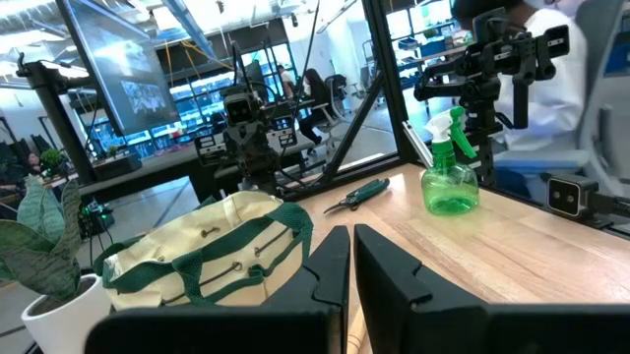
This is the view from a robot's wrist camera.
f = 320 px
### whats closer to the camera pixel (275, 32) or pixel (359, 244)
pixel (359, 244)

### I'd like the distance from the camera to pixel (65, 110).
100.0 cm

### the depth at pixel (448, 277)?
36.4 cm

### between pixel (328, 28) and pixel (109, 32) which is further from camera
pixel (328, 28)

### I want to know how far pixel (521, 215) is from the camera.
43.9 cm

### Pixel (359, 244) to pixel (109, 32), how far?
128.2 cm

